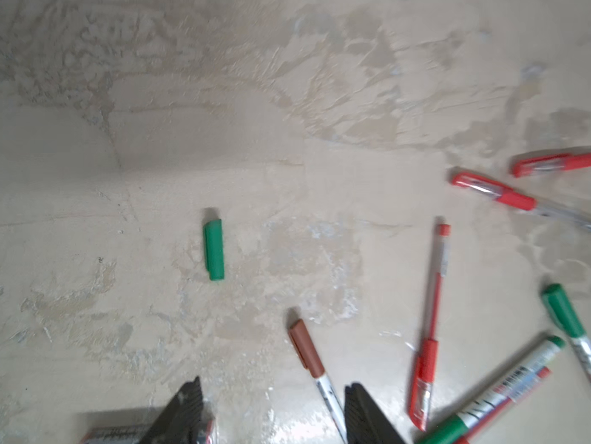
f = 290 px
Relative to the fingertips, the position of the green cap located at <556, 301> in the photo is higher.
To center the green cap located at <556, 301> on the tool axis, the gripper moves 8in right and 2in down.
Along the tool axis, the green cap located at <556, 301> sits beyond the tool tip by 4in.
